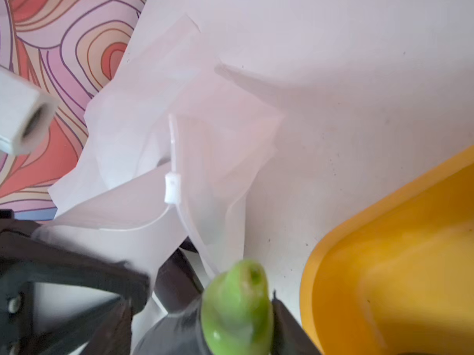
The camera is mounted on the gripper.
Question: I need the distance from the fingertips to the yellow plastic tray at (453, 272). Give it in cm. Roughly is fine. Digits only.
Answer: 19

